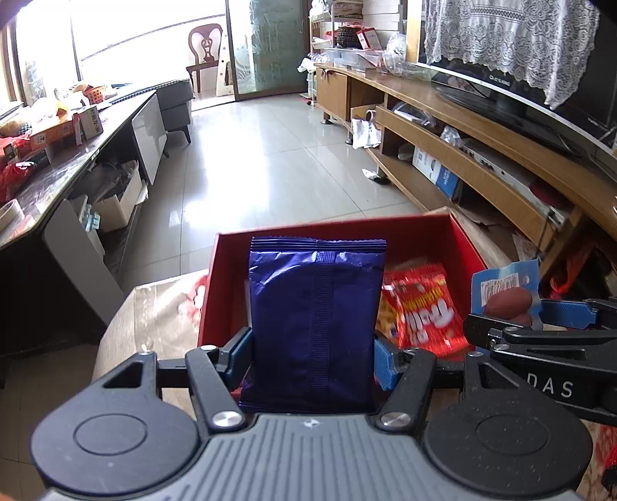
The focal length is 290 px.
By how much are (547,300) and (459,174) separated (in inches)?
20.06

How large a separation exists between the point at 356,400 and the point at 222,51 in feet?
10.017

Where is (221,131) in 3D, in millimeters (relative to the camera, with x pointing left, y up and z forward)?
(551, 834, 1559)

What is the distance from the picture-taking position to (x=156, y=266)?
0.751 meters

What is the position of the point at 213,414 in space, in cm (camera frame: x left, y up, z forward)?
(2.4, -3.6, 6.1)

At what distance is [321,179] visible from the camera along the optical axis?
3.488 feet

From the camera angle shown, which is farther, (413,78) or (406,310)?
(413,78)

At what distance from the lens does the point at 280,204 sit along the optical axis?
0.948 meters

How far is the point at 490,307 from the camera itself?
150mm

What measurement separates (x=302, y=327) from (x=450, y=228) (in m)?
0.255

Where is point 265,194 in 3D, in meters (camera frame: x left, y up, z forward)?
(0.164, 0.262, 0.996)

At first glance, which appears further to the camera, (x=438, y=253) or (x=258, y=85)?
(x=258, y=85)

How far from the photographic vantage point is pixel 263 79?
86.07 inches

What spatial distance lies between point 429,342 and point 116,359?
334 mm

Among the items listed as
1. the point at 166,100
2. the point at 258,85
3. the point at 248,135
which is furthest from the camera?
the point at 258,85

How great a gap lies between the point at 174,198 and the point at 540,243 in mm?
1144

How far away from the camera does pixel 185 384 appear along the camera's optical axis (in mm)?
90

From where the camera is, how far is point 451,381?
86 millimetres

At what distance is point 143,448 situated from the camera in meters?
0.044

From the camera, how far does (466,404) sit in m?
0.060

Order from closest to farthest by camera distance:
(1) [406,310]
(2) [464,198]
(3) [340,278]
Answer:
(3) [340,278]
(1) [406,310]
(2) [464,198]

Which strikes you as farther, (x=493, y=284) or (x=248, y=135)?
(x=248, y=135)

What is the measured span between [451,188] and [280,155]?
2.635 ft
